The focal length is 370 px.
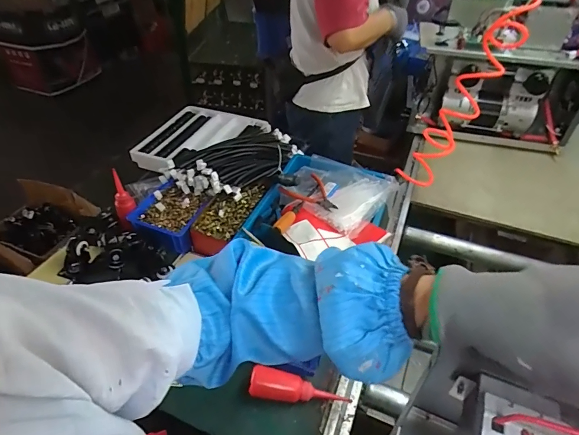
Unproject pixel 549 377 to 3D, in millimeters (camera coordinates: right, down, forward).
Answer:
(143, 88, 204)

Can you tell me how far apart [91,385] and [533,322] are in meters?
0.251

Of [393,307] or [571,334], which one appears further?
[393,307]

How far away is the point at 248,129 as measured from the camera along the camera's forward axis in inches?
44.68

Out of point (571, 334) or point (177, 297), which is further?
point (177, 297)

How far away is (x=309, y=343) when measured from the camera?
0.282 m

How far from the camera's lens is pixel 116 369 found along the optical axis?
225 mm

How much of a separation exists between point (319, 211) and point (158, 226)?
370 mm

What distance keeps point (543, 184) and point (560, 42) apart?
1.386 feet

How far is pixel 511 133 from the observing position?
1.246m

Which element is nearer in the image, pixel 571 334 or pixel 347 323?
pixel 571 334

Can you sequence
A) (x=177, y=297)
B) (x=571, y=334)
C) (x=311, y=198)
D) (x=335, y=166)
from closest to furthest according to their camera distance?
(x=571, y=334), (x=177, y=297), (x=311, y=198), (x=335, y=166)

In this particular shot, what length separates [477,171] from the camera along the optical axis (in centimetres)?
128.0

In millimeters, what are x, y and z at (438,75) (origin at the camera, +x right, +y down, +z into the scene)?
(508, -486, 1271)

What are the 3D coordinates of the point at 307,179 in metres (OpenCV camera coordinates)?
(0.047, -0.097, 0.961)

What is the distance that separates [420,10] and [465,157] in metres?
0.932

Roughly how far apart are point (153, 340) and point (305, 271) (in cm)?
11.8

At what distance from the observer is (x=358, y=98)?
1158 mm

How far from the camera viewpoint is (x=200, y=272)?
0.312 m

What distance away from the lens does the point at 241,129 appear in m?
1.134

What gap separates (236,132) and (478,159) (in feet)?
2.717

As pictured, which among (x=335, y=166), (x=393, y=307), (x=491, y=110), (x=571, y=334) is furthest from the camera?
(x=491, y=110)

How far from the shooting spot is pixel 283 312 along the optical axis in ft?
0.948
